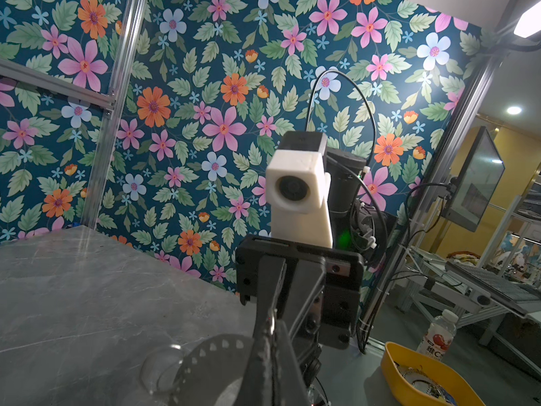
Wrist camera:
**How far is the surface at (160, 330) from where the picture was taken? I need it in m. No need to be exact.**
0.52 meters

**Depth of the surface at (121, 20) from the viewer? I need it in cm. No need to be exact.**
70 centimeters

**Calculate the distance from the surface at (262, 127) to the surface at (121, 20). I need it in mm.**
513 millimeters

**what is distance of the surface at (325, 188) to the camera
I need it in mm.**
158 millimeters

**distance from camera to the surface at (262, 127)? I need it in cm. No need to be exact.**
72 centimeters

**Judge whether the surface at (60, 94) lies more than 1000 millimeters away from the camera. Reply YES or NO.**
NO

